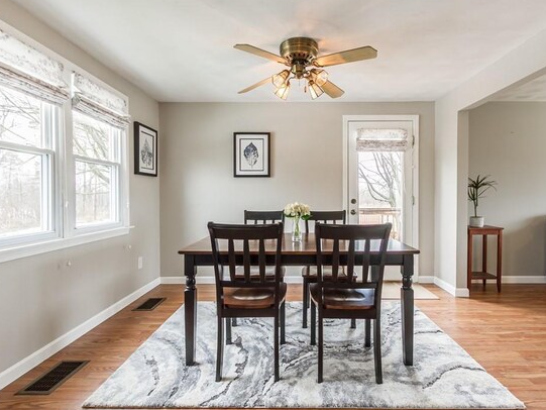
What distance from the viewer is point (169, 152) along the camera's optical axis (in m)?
4.25

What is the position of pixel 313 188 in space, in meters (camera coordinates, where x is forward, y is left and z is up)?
(4.18, -0.53, 0.22)

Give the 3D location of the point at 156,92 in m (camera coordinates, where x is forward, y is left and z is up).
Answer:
(3.82, 1.33, 1.30)

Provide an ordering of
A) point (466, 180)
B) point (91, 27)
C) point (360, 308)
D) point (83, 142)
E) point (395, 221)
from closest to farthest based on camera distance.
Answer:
point (360, 308) → point (91, 27) → point (83, 142) → point (466, 180) → point (395, 221)

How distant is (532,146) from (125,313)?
509cm

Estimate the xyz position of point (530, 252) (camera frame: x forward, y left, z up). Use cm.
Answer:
(394, -329, -61)

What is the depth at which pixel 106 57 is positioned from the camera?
2868 mm

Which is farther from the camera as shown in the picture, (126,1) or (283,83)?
(283,83)

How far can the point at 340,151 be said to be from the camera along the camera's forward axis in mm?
4128

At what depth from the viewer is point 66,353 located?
2423mm

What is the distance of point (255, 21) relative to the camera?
2.18 meters

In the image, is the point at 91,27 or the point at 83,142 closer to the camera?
the point at 91,27

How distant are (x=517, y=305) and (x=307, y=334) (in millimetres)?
2311

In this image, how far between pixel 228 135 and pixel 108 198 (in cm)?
162

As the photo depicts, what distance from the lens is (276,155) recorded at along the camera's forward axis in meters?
4.18

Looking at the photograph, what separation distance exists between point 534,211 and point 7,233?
5313mm

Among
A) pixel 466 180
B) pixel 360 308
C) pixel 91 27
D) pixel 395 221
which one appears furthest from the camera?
pixel 395 221

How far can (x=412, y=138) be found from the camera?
4.06 m

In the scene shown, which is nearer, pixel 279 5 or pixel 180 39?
pixel 279 5

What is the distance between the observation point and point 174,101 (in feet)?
13.7

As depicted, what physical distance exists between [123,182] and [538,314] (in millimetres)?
4261

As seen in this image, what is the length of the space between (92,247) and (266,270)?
1.51 m

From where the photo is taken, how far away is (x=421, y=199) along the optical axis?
4.08 m
